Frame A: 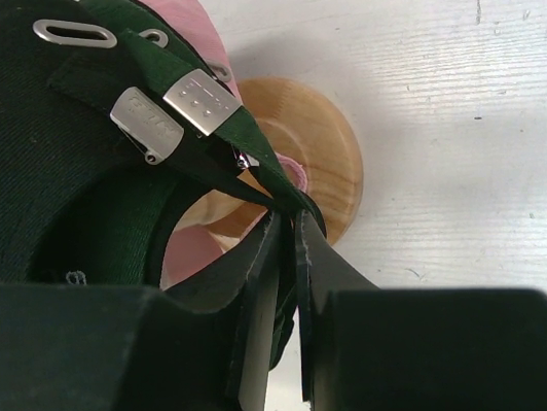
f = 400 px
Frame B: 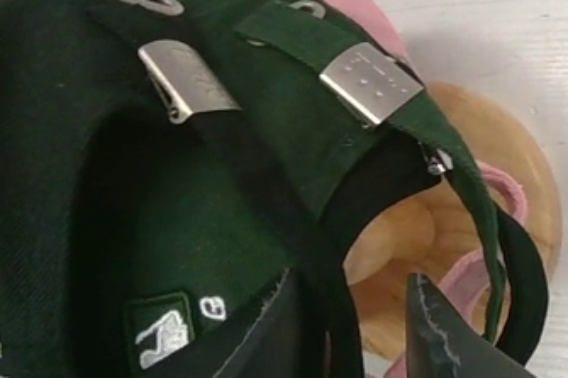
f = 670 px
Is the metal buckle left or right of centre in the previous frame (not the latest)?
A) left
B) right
A
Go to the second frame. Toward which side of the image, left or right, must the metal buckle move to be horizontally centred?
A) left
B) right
A
